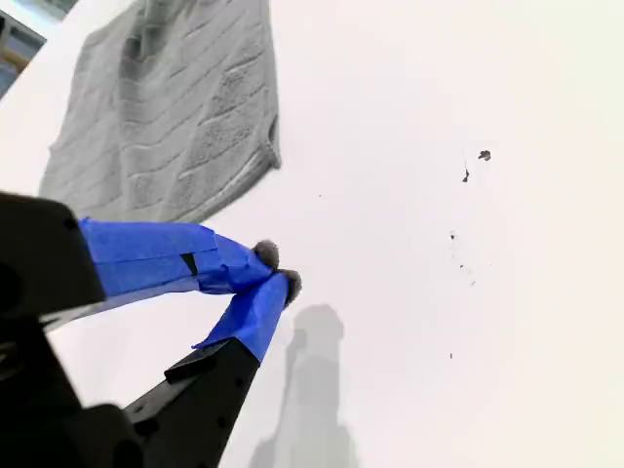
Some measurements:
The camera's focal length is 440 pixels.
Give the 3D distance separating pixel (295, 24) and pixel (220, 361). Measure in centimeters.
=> 20.7 cm
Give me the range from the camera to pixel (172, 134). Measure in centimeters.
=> 30.0 cm
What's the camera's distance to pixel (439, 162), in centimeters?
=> 15.5 cm
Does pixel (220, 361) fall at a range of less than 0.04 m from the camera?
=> No
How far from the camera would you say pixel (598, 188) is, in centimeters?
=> 12.0 cm
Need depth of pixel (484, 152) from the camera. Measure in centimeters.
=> 14.5 cm
